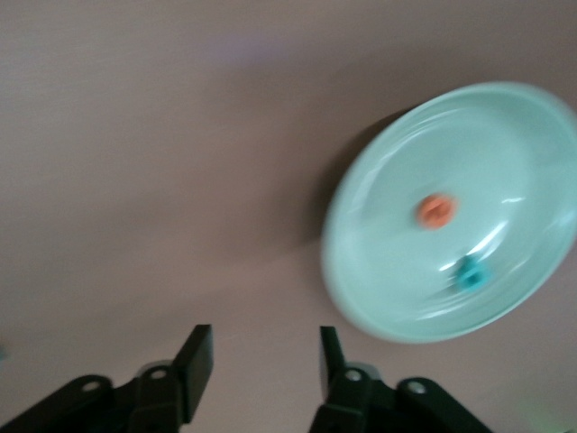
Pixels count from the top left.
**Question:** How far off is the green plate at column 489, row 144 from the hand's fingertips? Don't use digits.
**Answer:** Twenty-one centimetres.

